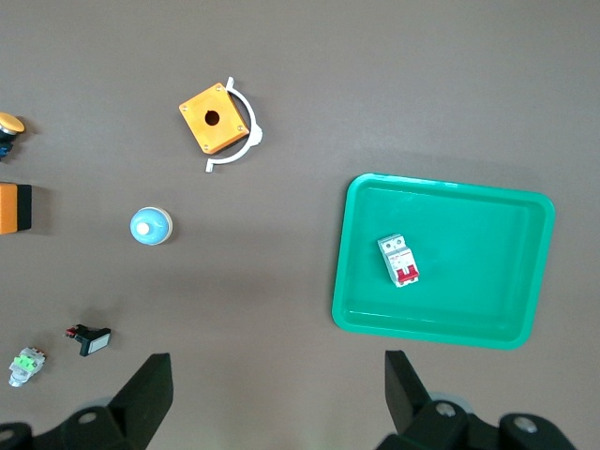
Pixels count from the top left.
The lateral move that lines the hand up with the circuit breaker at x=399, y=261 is 161 millimeters right.
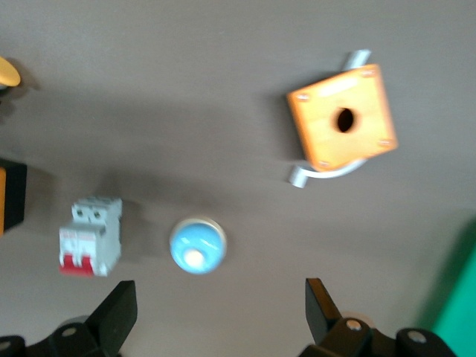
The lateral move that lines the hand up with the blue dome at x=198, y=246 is 32 millimeters left.
